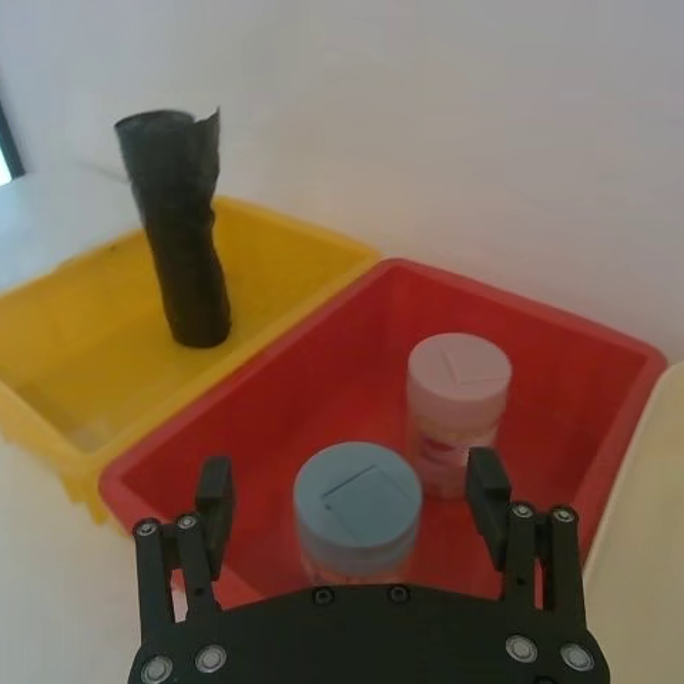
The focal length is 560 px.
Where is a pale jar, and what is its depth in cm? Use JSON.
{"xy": [455, 413], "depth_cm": 26.9}
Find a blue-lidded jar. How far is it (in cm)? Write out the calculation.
Location: (356, 508)
Edge pixels: (294, 511), (421, 511)
Size in pixels = 421 - 294 = 127 px
Physical size: about 4.9 cm
Depth = focal length * physical size / size in pixels = 560 * 4.9 / 127 = 21.6 cm
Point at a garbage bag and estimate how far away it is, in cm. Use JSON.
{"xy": [184, 235], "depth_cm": 35.6}
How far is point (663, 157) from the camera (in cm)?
31.4
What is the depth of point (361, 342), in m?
0.386
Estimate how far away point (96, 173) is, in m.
0.680
